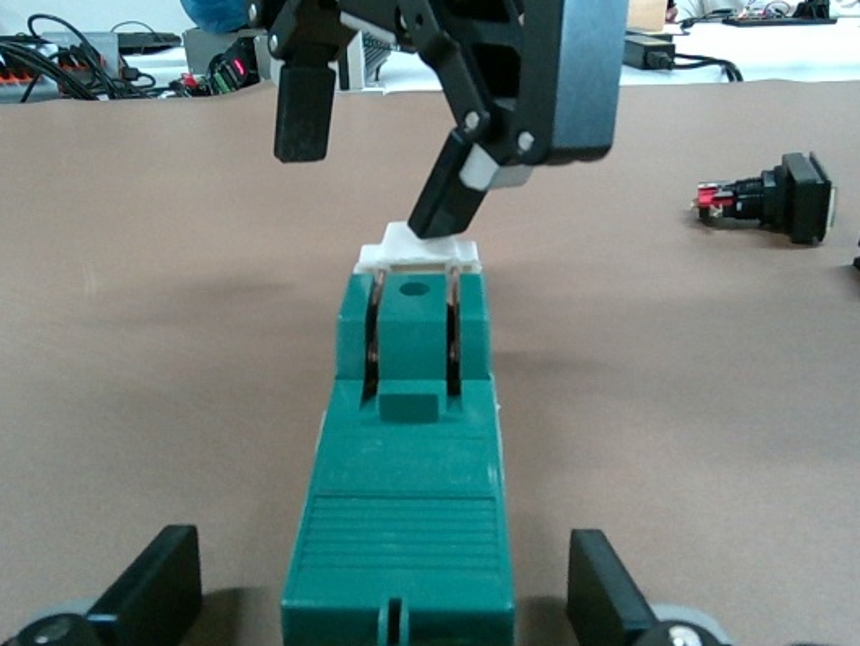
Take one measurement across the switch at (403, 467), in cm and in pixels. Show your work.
True size ≈ 4.2 cm
Edge pixels: (312, 467), (503, 467)
Size in pixels = 503 - 312 = 191 px
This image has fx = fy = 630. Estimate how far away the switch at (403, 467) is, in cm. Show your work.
Depth = focal length × true size / size in pixels = 630 × 4.2 / 191 = 13.9 cm
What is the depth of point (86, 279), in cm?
29.6
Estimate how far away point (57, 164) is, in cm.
46.6
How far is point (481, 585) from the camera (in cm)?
11.4
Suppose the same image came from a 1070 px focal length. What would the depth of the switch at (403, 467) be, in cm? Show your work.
Depth = focal length × true size / size in pixels = 1070 × 4.2 / 191 = 23.5 cm
